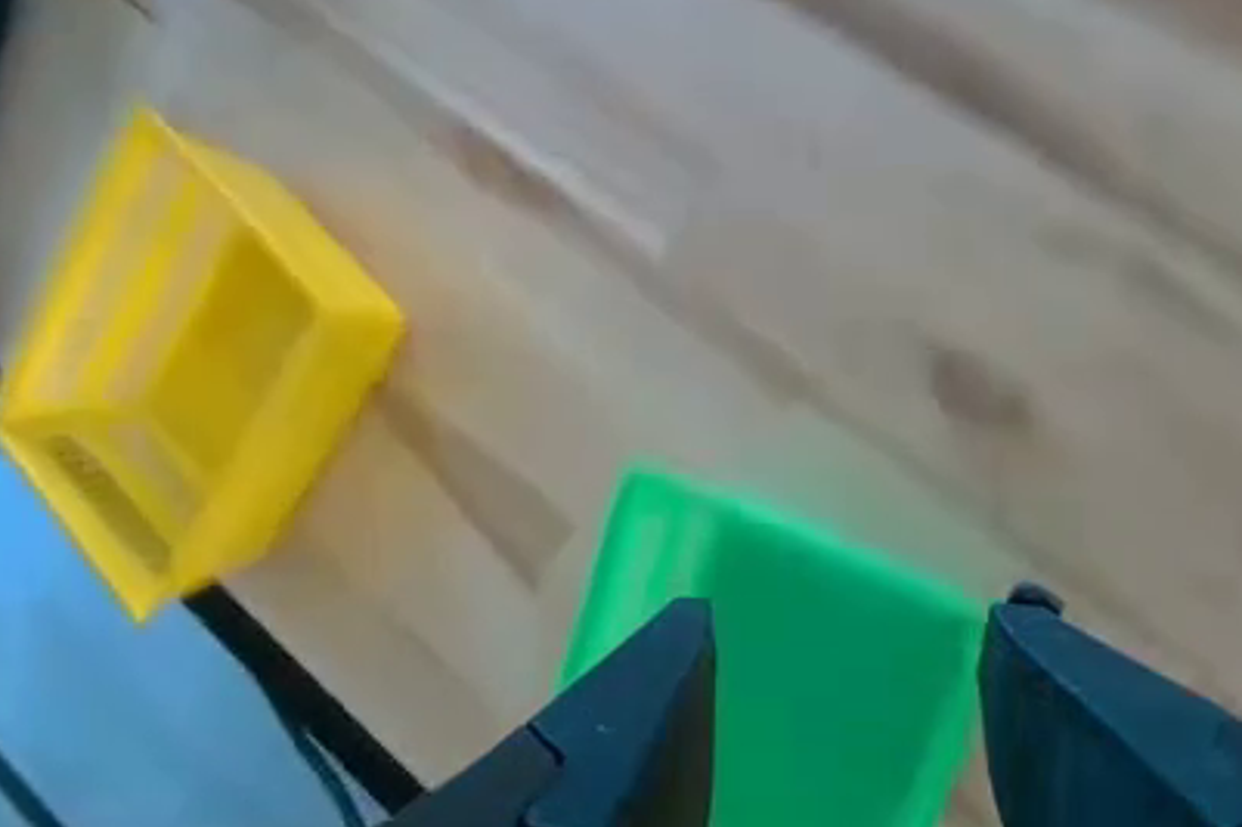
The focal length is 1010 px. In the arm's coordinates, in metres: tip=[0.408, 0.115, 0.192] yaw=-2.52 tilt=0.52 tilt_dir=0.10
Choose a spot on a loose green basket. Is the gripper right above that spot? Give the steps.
Loose green basket: pixel (788, 726)
Where the gripper would land: (1107, 462)
Error right in the picture: about -0.092 m
Error up in the picture: about -0.088 m
Picture right, in the arm's axes = (cos(yaw), sin(yaw)) = (cos(-2.52), sin(-2.52)) = (-0.813, -0.582)
Picture up, in the arm's axes = (-sin(yaw), cos(yaw)) = (0.582, -0.813)
Move = error right * picture right + error up * picture up = -0.092 * (-0.813, -0.582) + (-0.088) * (0.582, -0.813) = (0.024, 0.125) m
New position = tip + move = (0.408, 0.115) + (0.024, 0.125) = (0.432, 0.240) m
Distance to move = sqrt(0.024^2 + 0.125^2) = 0.127 m
Lined up (within 0.02 m)? 0.127 >= 0.02, so no
